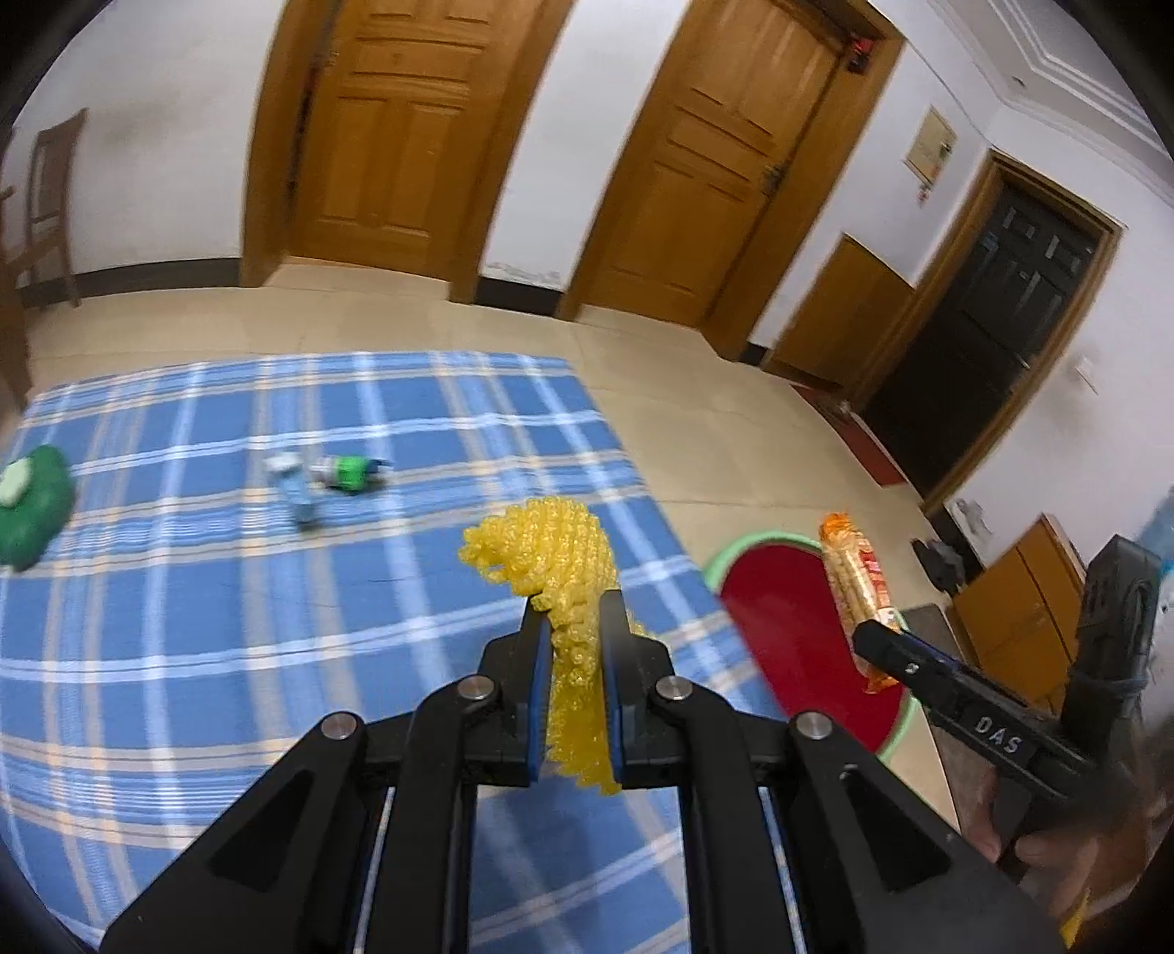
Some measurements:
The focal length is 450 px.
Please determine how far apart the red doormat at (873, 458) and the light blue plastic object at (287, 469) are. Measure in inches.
Around 101 inches, point to point.
